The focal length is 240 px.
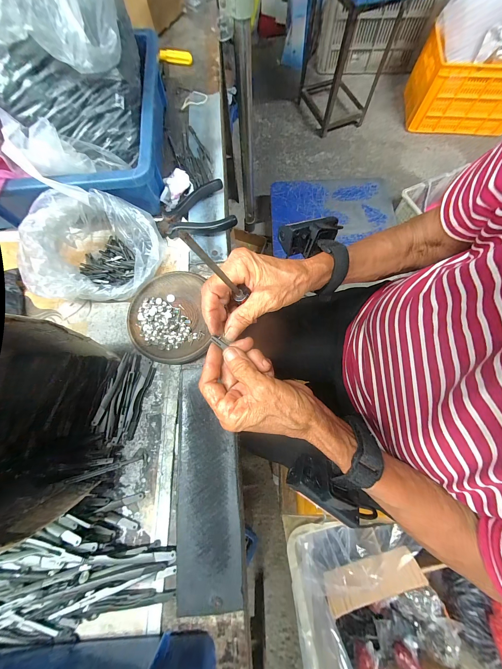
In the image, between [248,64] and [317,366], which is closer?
[317,366]

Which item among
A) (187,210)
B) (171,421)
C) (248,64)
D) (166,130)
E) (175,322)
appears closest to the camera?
(171,421)

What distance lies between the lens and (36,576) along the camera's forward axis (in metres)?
0.198

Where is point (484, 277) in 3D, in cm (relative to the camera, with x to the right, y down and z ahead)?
(18.0, -4.4, 18.2)

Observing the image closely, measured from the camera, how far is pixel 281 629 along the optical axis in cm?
67.1

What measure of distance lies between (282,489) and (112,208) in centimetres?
50.5

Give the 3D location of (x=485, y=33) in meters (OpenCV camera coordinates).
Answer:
(0.999, -1.287, 1.006)

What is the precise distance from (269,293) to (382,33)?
196.1cm

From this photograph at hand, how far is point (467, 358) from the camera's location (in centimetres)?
18.9

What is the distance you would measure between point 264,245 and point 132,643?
3.519 ft

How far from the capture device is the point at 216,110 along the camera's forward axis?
396 millimetres

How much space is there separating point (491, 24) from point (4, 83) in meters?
1.796

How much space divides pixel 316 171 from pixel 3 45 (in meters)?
1.241

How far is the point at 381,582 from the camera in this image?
55.4 cm

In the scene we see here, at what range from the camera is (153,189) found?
337 millimetres

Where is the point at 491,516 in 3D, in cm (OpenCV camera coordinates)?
(18.4, 13.9, 18.1)

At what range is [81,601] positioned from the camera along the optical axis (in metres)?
0.200

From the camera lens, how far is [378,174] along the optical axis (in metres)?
1.164

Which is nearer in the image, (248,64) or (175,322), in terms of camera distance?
(175,322)

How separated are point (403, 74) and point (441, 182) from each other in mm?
936

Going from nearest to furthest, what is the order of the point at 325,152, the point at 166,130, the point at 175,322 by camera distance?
the point at 175,322, the point at 166,130, the point at 325,152

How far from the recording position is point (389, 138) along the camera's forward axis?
1234 millimetres

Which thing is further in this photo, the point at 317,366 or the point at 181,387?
the point at 317,366
